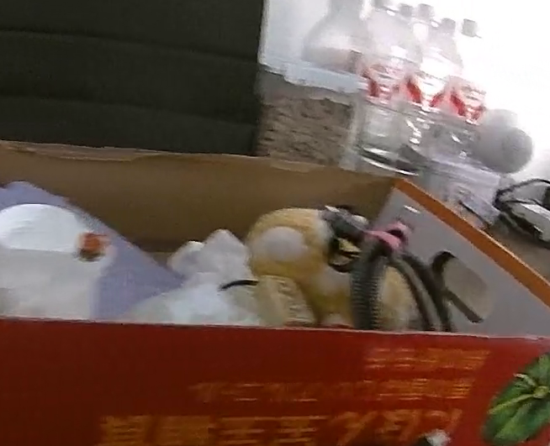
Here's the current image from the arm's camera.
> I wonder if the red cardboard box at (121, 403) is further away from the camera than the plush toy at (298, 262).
no
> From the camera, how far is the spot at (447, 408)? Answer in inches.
about 9.9 inches
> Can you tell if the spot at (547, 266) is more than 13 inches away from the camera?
yes
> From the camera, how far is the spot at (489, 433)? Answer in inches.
about 10.7 inches
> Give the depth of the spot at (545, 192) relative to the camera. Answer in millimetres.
about 845 millimetres
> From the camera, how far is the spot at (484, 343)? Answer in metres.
about 0.242 metres
